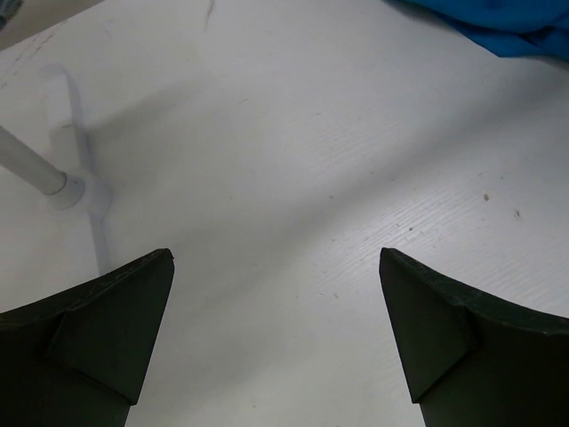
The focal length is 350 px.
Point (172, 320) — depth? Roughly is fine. 0.29 meters
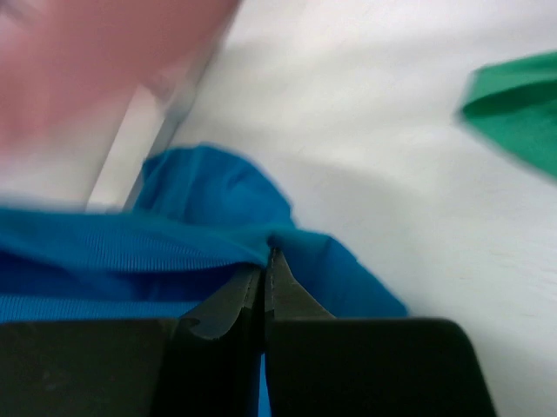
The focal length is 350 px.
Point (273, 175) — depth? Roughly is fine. 0.31 meters
